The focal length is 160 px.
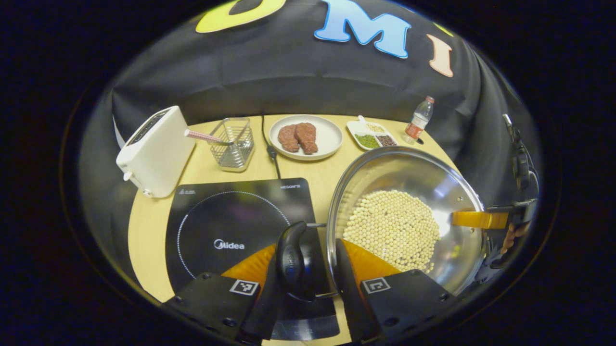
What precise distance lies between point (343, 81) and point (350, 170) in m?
0.422

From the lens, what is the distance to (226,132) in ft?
1.107

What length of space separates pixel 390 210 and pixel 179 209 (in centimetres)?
36.0

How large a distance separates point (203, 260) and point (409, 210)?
0.333 meters

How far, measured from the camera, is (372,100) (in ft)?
1.534

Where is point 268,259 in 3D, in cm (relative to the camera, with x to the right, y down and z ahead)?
(-3.3, 7.9, 10.5)

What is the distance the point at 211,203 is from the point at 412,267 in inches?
13.38

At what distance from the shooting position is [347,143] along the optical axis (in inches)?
15.36

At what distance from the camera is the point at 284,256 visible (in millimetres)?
106

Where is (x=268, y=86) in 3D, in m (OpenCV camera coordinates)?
(-0.125, -0.317, 0.399)

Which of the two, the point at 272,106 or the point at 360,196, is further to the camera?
the point at 272,106

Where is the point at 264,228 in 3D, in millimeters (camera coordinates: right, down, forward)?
(-62, 87, 203)

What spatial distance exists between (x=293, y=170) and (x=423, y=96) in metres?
0.594

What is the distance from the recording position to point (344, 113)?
50.9 centimetres

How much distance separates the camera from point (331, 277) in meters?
0.091

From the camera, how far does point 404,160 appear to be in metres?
0.210

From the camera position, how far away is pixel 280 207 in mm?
229

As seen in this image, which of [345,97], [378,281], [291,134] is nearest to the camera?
[378,281]

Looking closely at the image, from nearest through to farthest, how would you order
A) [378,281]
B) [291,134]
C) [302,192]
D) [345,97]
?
[378,281] → [302,192] → [291,134] → [345,97]

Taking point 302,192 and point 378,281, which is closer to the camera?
point 378,281

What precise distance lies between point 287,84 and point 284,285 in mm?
526

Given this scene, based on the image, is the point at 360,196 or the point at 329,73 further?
the point at 329,73

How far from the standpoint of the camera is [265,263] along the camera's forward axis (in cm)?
9.8
